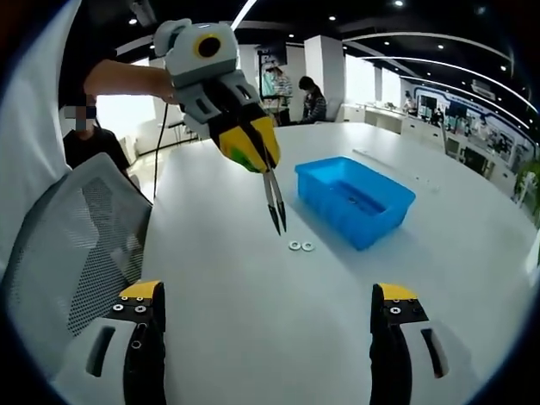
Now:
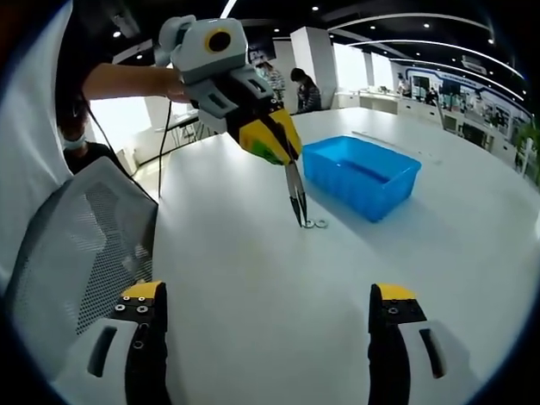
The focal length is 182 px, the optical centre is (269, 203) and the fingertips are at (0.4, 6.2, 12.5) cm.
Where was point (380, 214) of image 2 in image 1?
[367, 243]
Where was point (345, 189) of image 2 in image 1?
[336, 214]
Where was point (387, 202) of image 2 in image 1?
[376, 230]
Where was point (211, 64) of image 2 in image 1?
[199, 69]
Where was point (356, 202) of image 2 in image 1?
[346, 229]
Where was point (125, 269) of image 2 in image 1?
[117, 267]
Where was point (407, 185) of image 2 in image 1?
[399, 216]
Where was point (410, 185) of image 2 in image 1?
[401, 216]
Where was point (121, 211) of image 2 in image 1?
[115, 207]
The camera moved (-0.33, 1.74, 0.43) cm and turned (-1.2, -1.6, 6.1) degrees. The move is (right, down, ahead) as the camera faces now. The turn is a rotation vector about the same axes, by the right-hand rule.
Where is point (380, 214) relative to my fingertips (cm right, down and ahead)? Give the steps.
Match in image 1: (367, 243)
Lens distortion: too large to triangulate
Estimated depth ≈ 18.4 cm
Right of the camera ≈ 12.8 cm
Down from the camera ≈ 1.3 cm
Offset = (right, down, depth) - fingertips = (12.8, 1.3, 18.4) - (0.4, 6.2, 12.5) = (12.4, -4.9, 5.9) cm
Between the fingers? no
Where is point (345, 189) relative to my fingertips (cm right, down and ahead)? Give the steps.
Match in image 1: (336, 214)
Lens distortion: too large to triangulate
Estimated depth ≈ 22.1 cm
Right of the camera ≈ 9.8 cm
Down from the camera ≈ -1.9 cm
Offset = (right, down, depth) - fingertips = (9.8, -1.9, 22.1) - (0.4, 6.2, 12.5) = (9.4, -8.1, 9.6) cm
Between the fingers? no
